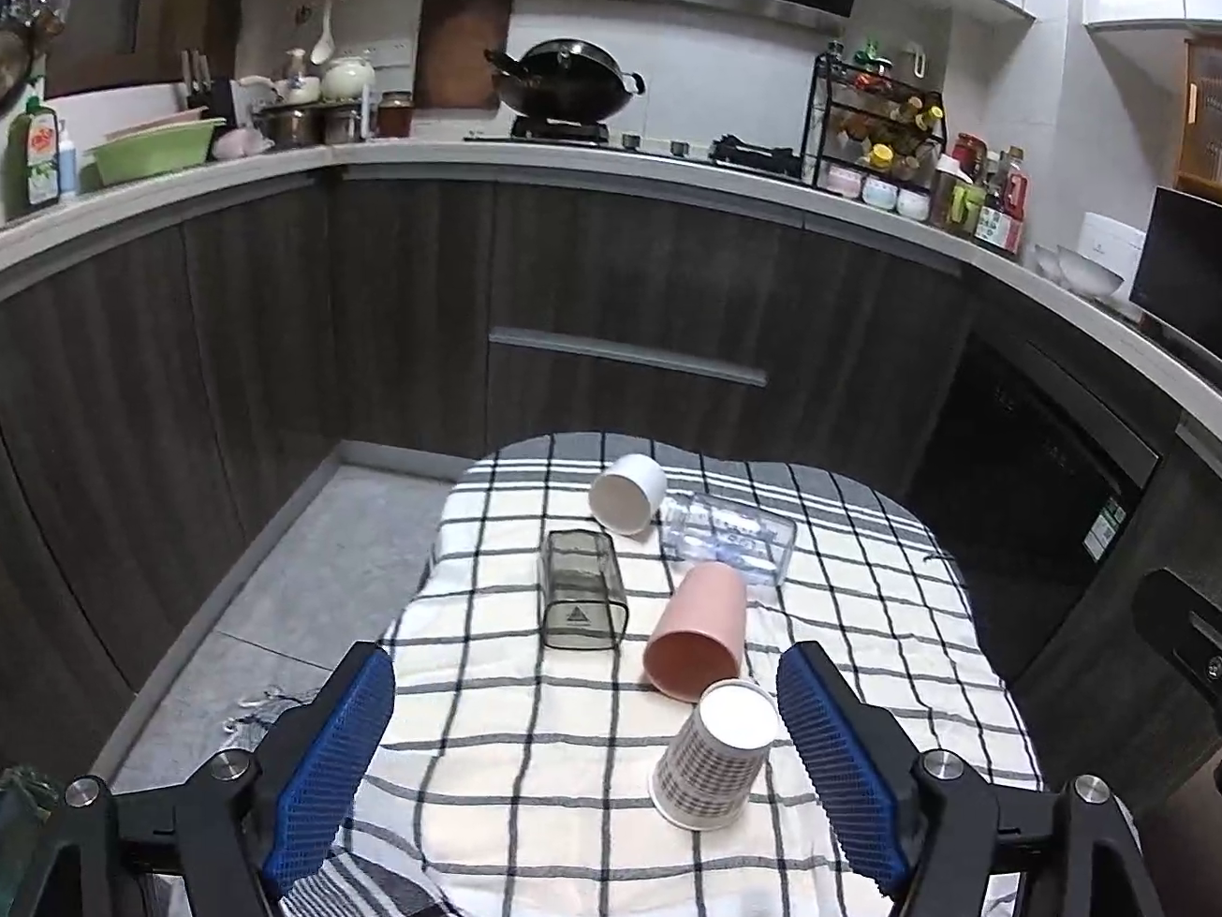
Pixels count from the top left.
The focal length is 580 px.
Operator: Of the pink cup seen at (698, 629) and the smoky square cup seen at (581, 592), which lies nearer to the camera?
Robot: the pink cup
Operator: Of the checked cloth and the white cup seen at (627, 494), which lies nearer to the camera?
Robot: the checked cloth
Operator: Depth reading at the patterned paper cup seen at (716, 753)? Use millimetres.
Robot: 299 mm
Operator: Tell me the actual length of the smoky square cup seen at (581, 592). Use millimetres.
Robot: 106 mm
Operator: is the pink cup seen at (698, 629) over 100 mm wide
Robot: no
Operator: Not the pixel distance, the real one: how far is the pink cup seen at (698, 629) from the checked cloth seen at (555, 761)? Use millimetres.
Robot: 137 mm
